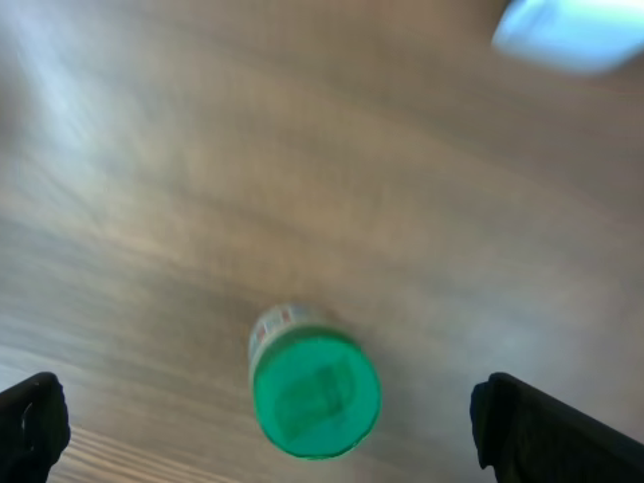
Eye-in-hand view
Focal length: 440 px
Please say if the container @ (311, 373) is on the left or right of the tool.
right
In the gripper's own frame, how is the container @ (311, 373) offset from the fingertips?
Right: 1.9 cm, down: 8.6 cm, forward: 10.0 cm.
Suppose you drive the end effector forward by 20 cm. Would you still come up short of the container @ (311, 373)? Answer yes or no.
No.
